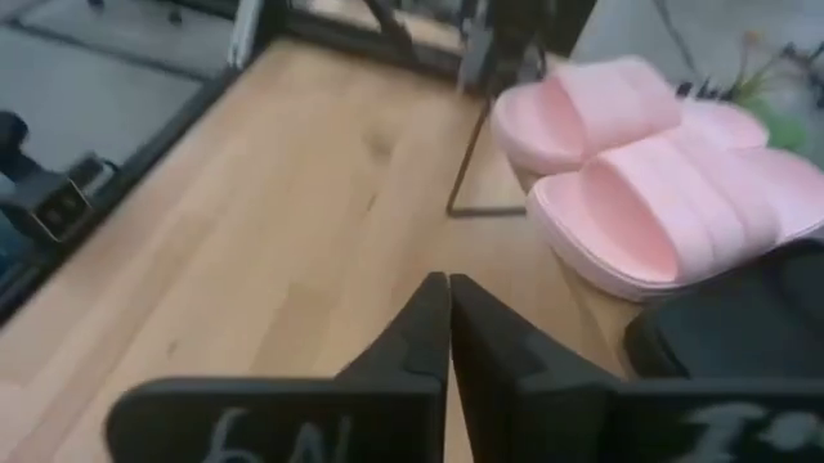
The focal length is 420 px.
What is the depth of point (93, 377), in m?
0.301
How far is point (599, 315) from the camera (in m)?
0.236
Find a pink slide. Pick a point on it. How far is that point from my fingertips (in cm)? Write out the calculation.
Where the fingertips would meet: pixel (451, 303), depth ~ 10.9 cm
Pink slide: pixel (671, 210), depth ~ 22.2 cm
Ahead = object depth - fingertip depth = 22.2 - 10.9 = 11.3 cm
Right of the fingertips ~ 12.9 cm
Down from the fingertips ~ -3.0 cm
Total distance = sqrt(ahead**2 + right**2 + down**2) = sqrt(11.3**2 + 12.9**2 + (-3.0)**2) = 17.4 cm
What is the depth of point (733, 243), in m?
0.224
